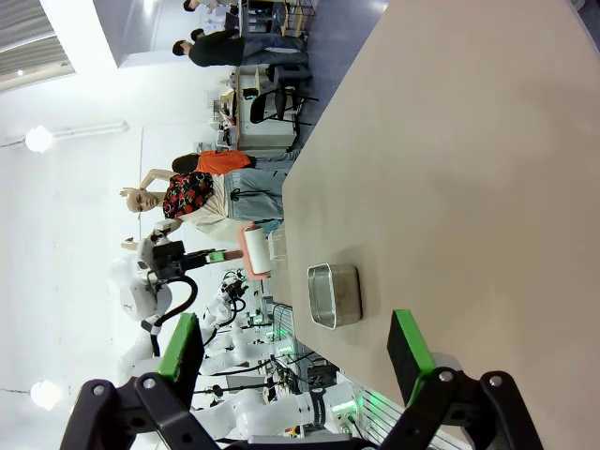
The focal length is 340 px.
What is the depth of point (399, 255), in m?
0.474
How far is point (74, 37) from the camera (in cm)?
278.9
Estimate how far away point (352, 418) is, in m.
0.968
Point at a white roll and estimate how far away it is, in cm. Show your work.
Position in the image: (257, 246)
Endpoints: (253, 230), (263, 272)
Apparent size = sqrt((263 - 253)^2 + (272 - 230)^2) = 43 px
Real size: about 9.7 cm
Depth = focal length * real size / apparent size = 340 * 9.7 / 43 = 76.7 cm
